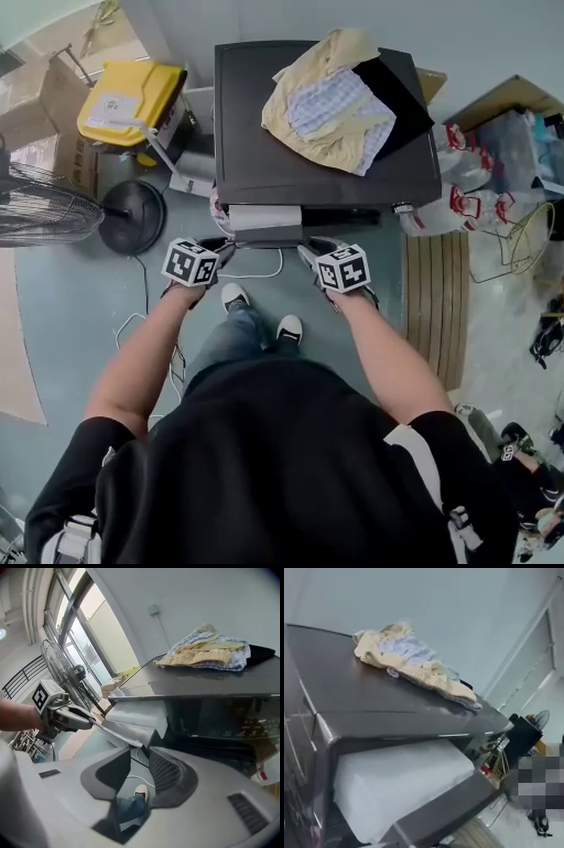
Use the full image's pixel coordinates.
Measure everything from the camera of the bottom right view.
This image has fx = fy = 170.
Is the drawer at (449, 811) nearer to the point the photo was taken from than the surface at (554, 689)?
Yep
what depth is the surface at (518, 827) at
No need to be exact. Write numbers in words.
Six feet
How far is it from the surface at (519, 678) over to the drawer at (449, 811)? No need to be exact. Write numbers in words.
Twelve feet
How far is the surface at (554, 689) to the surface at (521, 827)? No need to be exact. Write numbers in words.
Fifteen feet
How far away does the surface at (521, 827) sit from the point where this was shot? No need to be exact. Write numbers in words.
Six feet
